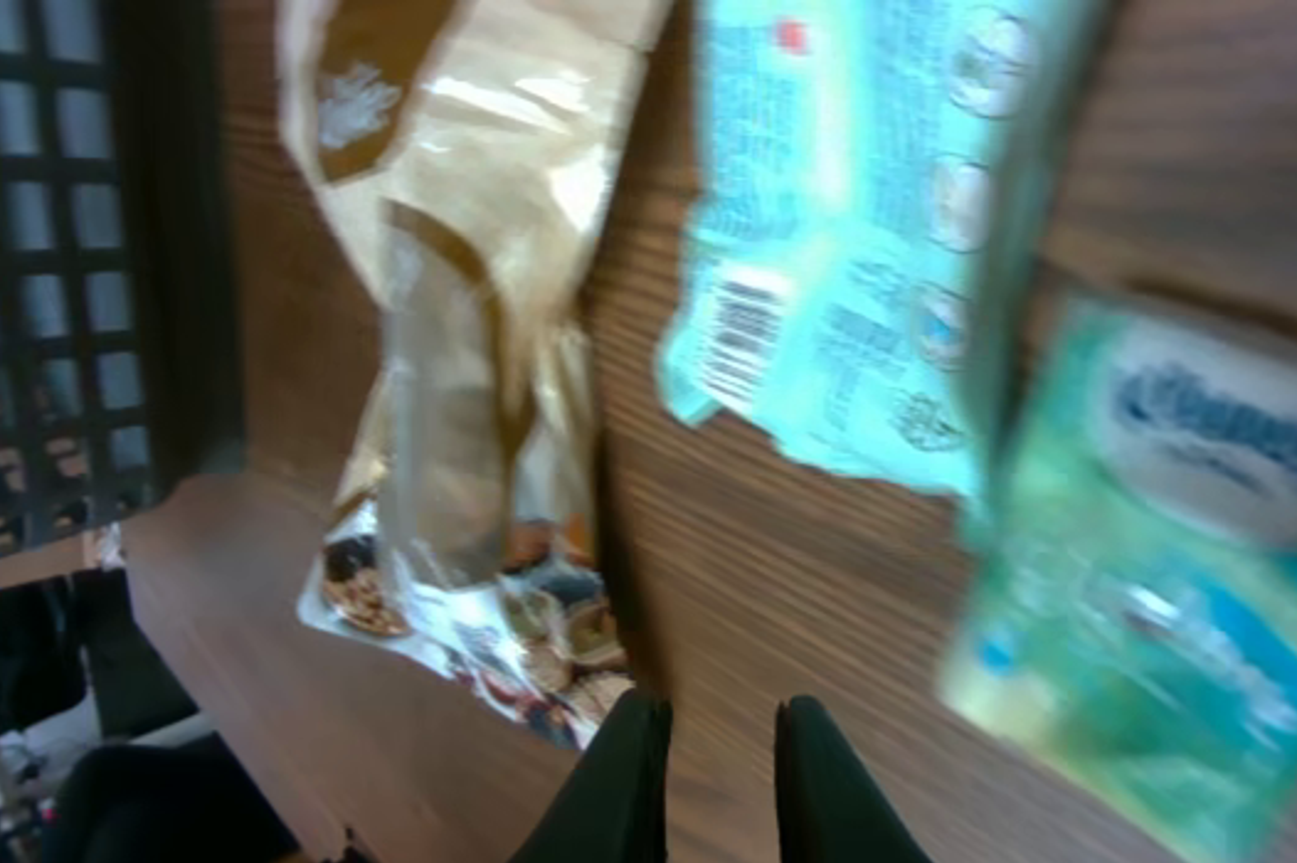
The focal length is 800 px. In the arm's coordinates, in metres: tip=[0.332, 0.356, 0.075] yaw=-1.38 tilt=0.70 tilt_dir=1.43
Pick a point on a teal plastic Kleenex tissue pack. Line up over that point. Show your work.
Teal plastic Kleenex tissue pack: pixel (886, 102)
Where the gripper would land: (955, 583)
Error right in the image ≈ -0.015 m
Error up in the image ≈ 0.080 m
Image right, in the arm's axes = (cos(yaw), sin(yaw)) = (cos(-1.38), sin(-1.38)) = (0.190, -0.982)
Image up, in the arm's axes = (-sin(yaw), cos(yaw)) = (0.982, 0.190)
Move = error right * image right + error up * image up = -0.015 * (0.190, -0.982) + 0.080 * (0.982, 0.190) = (0.076, 0.030) m
Target = tip + move = (0.332, 0.356) + (0.076, 0.030) = (0.408, 0.386) m
Length of the move = sqrt(0.076^2 + 0.030^2) = 0.082 m
Already lined up (within 0.02 m)? 0.082 >= 0.02, so no
